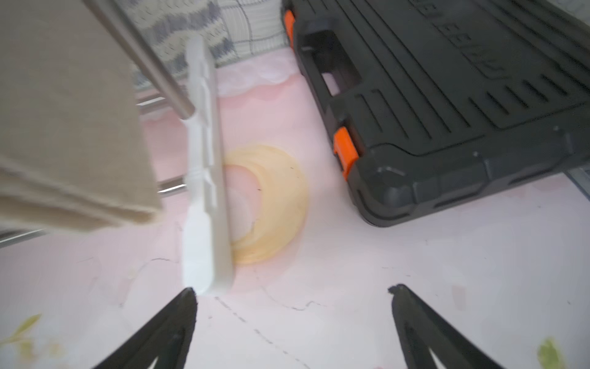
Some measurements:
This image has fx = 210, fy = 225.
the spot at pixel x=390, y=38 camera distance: 24.8 cm
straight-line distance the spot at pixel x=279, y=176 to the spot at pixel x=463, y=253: 21.7 cm
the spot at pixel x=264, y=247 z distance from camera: 24.0 cm
